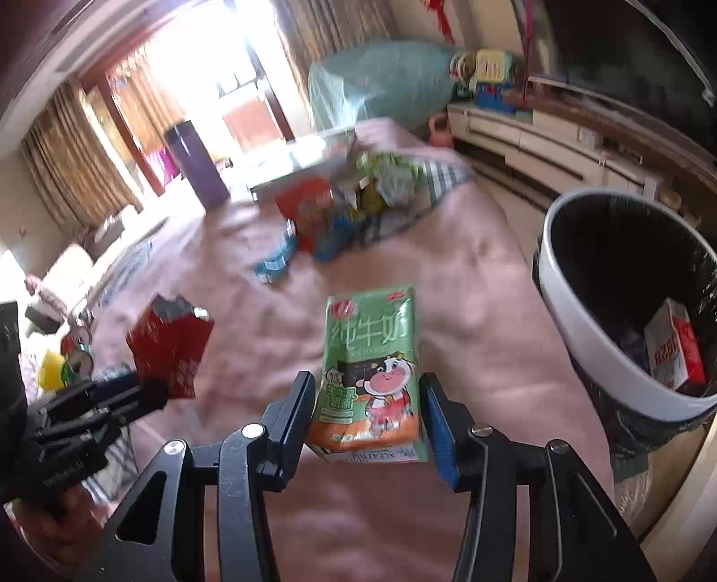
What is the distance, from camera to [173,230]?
480 millimetres

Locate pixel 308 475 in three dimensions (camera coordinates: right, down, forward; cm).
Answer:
(-3.0, 9.0, 12.5)

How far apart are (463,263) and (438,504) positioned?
0.503 ft

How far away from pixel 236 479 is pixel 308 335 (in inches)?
5.43

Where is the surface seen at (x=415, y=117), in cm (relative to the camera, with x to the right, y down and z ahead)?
(28.9, -108.9, 129.0)

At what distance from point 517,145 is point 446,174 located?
1052 millimetres

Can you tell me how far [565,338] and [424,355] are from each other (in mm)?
84

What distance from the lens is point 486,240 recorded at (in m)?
0.188

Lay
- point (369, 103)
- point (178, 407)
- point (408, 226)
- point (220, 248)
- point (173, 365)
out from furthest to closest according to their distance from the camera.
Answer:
point (369, 103) → point (220, 248) → point (408, 226) → point (178, 407) → point (173, 365)

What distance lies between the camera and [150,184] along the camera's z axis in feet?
6.050

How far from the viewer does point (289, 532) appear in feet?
0.345

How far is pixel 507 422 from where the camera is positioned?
0.113 m

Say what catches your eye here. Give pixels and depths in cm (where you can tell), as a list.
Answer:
- white bin [581, 340]: 10.9 cm
- red-and-white carton [672, 353]
- green milk carton [371, 348]: 11.2 cm

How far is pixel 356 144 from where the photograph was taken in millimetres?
404

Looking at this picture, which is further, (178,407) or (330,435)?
(178,407)

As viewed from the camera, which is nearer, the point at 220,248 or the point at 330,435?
the point at 330,435

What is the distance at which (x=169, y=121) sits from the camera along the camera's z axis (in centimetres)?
226.2

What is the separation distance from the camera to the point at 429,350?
6.08 inches
